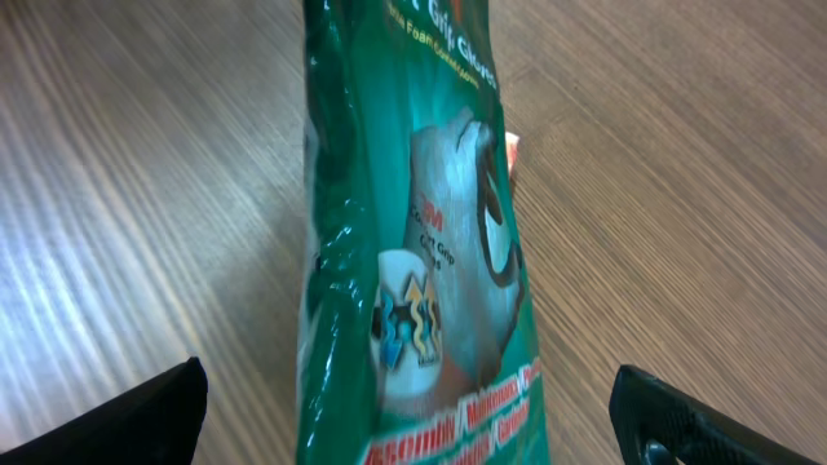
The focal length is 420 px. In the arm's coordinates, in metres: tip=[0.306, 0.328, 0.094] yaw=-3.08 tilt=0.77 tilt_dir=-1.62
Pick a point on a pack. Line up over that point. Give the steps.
Pack: at (420, 392)
Where the gripper would land: (408, 385)
Offset right in the picture ≈ 0.002 m
Offset up in the picture ≈ -0.002 m
Picture right, in the arm's axes = (cos(yaw), sin(yaw)) = (cos(-3.08), sin(-3.08)) = (-0.998, -0.062)
Picture up, in the arm's axes = (-sin(yaw), cos(yaw)) = (0.062, -0.998)
Move = offset right * picture right + offset up * picture up = 0.002 * (-0.998, -0.062) + (-0.002) * (0.062, -0.998) = (-0.002, 0.002) m
New position = tip + move = (0.306, 0.328) + (-0.002, 0.002) = (0.304, 0.330) m
Distance to move = sqrt((-0.002)^2 + 0.002^2) = 0.003 m
Lined up already (within 0.02 m)? 0.003 < 0.02, so yes
